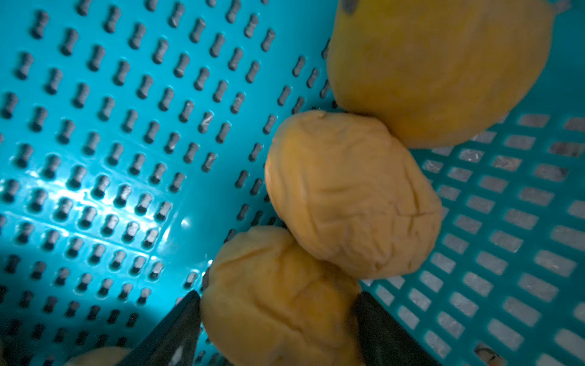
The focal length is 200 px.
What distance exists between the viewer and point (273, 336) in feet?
0.25

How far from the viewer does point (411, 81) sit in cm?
6.6

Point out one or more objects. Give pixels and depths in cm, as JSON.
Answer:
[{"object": "potato", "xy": [278, 319], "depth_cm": 7.7}]

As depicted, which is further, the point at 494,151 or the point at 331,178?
the point at 494,151

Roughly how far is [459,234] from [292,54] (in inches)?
4.56

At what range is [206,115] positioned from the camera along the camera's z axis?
0.313ft

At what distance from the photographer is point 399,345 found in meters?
0.06

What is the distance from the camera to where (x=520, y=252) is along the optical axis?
0.09 metres

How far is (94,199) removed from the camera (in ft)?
0.30

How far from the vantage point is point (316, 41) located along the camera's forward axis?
0.10 meters

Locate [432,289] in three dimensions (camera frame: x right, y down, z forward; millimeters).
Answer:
(77, 51, 105)

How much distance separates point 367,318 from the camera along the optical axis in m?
0.08

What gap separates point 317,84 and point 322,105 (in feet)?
0.03

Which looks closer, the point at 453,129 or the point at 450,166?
the point at 453,129

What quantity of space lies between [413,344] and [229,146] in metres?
0.10

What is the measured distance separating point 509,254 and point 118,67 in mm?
177

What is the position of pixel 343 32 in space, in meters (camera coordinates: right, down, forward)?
(0.021, -0.048, 0.069)
